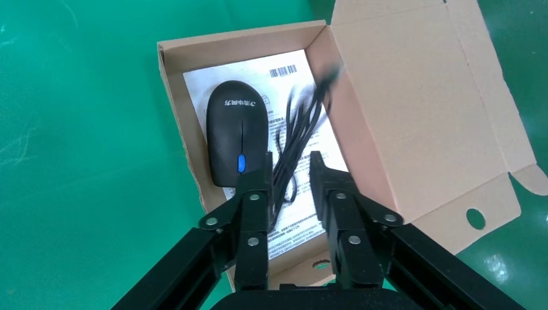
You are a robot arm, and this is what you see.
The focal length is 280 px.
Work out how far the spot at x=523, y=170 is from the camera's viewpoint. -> About 0.345 m
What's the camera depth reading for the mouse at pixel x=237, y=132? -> About 0.263 m
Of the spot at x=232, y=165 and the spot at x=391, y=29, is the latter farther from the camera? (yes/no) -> Yes
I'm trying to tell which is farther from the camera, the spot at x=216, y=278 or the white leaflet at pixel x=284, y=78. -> The white leaflet at pixel x=284, y=78
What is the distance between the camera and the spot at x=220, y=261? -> About 0.095 m
